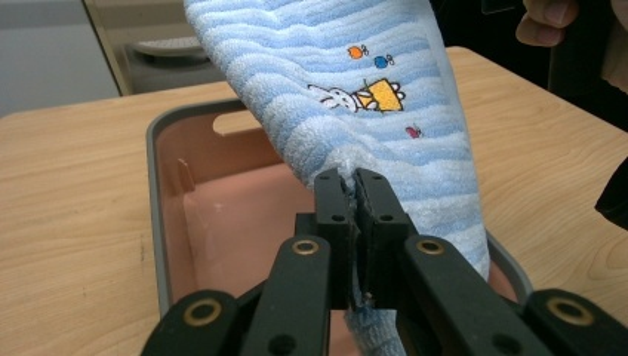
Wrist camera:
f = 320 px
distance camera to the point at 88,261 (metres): 0.27
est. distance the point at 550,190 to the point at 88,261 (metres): 0.48
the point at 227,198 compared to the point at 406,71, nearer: point at 406,71
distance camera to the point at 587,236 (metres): 0.32
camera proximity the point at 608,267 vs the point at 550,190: point at 608,267
